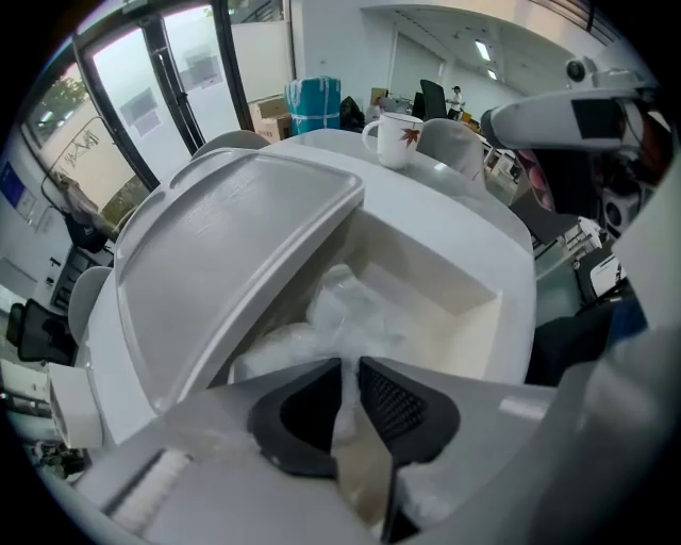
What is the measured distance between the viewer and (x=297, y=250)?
0.079m

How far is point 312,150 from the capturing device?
0.981 feet

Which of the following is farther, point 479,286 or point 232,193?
point 479,286

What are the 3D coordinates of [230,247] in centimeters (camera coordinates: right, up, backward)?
(-6.5, 1.7, -7.9)

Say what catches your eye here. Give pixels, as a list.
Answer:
- white box (479,308)

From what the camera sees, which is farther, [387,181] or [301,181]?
[387,181]

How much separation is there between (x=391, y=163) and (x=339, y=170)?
0.212 m

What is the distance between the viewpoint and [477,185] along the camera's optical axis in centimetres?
27.1

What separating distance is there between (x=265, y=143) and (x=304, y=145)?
0.649ft

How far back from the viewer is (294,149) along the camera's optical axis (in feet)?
1.001

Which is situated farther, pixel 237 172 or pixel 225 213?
pixel 237 172

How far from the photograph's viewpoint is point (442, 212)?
0.700ft

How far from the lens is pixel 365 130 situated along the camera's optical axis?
0.716 feet

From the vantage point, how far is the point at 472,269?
16.8 cm

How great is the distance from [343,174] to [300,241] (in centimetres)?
6.9

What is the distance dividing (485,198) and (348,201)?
1.150ft

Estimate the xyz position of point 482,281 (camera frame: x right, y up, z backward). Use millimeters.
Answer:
(166, -4, -160)

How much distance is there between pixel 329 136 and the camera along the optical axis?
349 millimetres
